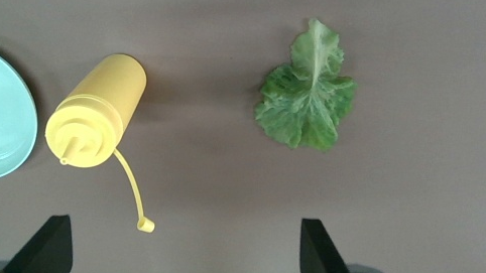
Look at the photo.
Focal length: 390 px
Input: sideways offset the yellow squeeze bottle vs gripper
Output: Left: 9.6 cm.
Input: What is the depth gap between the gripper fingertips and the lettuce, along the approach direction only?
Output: Approximately 32.0 cm.
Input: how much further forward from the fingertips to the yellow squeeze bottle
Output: Approximately 17.1 cm.
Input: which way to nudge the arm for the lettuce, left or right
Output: Right.
